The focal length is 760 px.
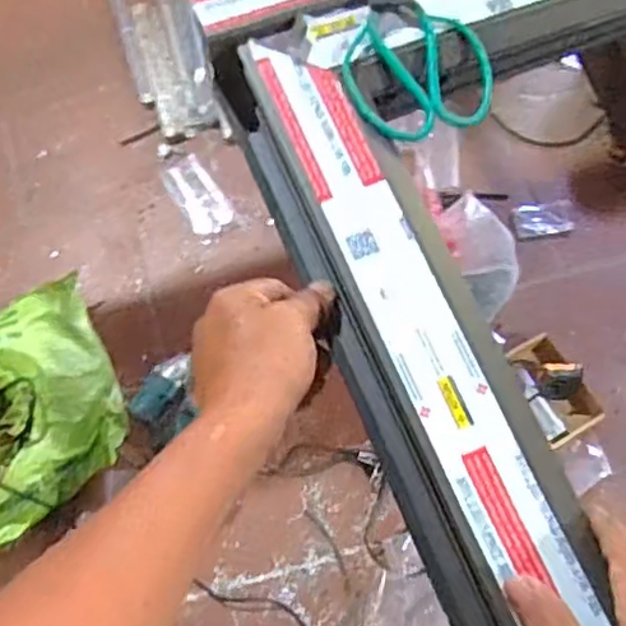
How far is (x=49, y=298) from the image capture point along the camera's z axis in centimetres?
139.2

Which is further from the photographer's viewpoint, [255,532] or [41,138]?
[41,138]

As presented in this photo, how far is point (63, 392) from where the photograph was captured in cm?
130.2

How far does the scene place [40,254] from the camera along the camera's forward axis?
1541 millimetres

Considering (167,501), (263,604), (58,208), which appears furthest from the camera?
(58,208)

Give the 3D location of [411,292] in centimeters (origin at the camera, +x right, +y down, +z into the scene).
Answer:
(6.1, -1.1, 46.9)

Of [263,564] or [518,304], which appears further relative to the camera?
[518,304]

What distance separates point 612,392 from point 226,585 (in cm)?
80.4

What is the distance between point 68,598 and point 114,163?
1.41 m

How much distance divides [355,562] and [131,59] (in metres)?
1.16

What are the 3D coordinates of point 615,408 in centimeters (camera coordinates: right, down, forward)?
(57.7, 18.4, 141.6)

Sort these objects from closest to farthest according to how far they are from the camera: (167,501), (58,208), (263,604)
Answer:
(167,501), (263,604), (58,208)

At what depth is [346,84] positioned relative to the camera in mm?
528

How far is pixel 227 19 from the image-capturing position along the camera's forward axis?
21.88 inches

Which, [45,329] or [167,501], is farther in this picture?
[45,329]

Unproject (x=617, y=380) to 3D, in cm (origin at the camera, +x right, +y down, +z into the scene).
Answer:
(59.3, 13.3, 145.0)

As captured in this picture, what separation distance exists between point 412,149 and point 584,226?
1.259 feet

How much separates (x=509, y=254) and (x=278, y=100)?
976mm

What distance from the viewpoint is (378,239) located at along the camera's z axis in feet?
1.59

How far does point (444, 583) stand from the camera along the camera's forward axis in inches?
16.89

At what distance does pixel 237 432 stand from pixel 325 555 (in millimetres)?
952

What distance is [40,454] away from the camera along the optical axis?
1243 mm

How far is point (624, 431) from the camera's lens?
1395mm
